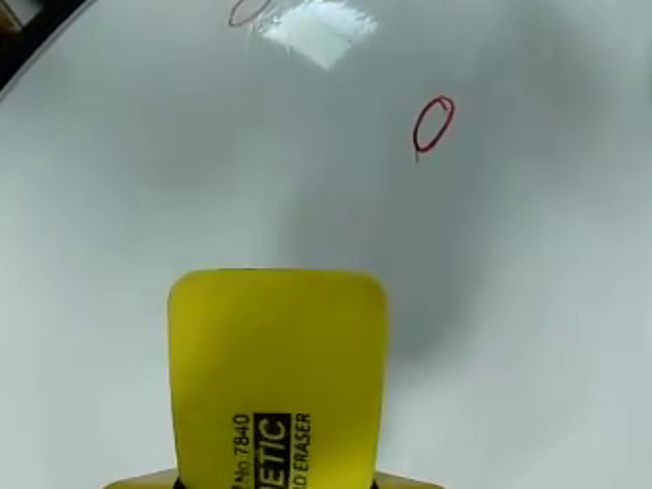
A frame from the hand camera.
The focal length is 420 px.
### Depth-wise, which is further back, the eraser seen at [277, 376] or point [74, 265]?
It would be point [74, 265].

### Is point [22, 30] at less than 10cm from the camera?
No.

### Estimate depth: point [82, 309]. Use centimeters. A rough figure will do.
It's roughly 21cm from the lens.

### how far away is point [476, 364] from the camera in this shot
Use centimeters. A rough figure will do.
Around 19cm.

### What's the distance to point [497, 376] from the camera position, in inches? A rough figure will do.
The depth is 7in.

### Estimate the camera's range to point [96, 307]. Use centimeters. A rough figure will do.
It's roughly 21cm from the lens.

